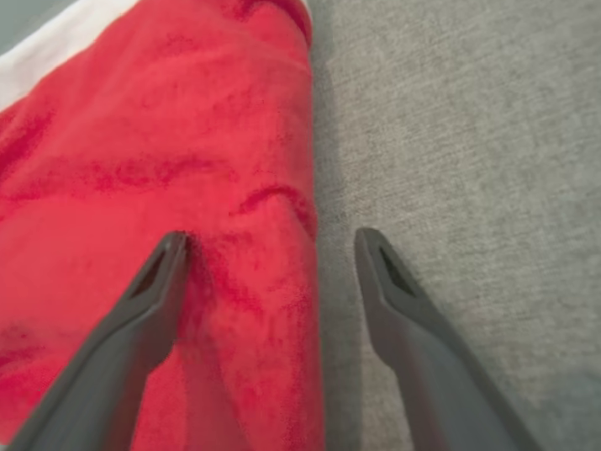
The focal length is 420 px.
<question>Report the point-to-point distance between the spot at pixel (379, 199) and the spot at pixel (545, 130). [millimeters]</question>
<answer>Roughly 41 millimetres</answer>
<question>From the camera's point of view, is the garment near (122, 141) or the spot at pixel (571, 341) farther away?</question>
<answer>The garment near (122, 141)</answer>
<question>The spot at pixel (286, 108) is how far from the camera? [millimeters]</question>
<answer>Roughly 112 millimetres</answer>
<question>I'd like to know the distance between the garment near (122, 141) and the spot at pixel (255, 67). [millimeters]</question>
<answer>Roughly 47 millimetres</answer>
